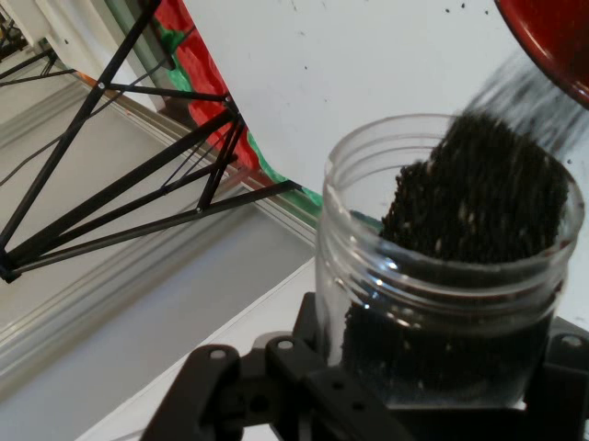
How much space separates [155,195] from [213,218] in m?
0.166

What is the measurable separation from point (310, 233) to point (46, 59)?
7.942 ft

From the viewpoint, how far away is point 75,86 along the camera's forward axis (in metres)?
2.629

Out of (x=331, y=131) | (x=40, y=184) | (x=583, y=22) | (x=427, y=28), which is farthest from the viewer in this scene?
(x=40, y=184)

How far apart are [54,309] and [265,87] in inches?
26.05

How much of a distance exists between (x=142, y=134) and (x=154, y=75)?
1.848 feet

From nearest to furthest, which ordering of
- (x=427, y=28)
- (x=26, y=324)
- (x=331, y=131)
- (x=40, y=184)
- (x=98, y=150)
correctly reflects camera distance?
(x=427, y=28) → (x=331, y=131) → (x=40, y=184) → (x=26, y=324) → (x=98, y=150)

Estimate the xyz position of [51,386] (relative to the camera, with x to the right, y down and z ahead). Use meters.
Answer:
(-0.419, 0.287, 0.971)

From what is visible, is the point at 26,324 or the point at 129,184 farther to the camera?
the point at 26,324

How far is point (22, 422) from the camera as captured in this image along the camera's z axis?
92.8 centimetres

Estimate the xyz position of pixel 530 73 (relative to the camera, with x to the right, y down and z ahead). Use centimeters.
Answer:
(13.1, -8.3, 31.2)

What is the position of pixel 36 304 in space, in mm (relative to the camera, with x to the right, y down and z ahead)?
(-507, 165, 1105)

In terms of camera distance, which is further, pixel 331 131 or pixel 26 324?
pixel 26 324

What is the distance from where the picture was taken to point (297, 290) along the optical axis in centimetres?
92.3

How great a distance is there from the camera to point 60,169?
182.9cm

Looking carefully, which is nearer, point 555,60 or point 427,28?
point 555,60

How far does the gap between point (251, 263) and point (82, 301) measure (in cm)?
33.2

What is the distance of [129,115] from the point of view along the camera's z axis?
6.282ft

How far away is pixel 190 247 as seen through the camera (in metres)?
1.132

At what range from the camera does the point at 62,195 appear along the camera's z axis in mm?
1677

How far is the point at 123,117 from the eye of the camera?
197.7 centimetres

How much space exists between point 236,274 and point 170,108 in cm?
88.0

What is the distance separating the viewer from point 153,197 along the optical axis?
3.339ft
